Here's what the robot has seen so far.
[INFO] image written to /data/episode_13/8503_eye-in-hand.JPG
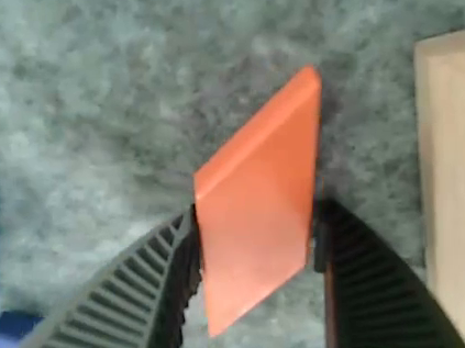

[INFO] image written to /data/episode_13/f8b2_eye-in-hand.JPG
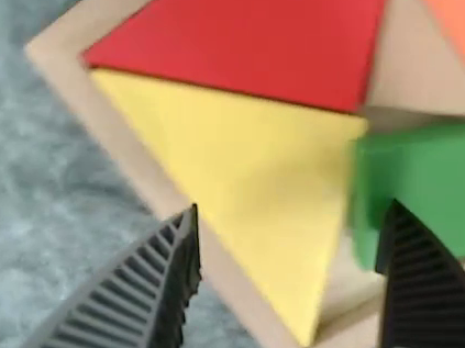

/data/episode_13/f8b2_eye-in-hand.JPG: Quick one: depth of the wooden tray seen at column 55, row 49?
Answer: around 109 millimetres
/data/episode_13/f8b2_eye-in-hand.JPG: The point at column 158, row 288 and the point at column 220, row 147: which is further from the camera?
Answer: the point at column 220, row 147
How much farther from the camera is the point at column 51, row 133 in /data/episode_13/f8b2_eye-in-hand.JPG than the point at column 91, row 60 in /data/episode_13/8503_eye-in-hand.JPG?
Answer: 28 millimetres
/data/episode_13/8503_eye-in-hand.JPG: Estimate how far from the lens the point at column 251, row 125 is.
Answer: around 97 millimetres
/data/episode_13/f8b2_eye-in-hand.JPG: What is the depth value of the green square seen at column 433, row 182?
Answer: around 118 millimetres
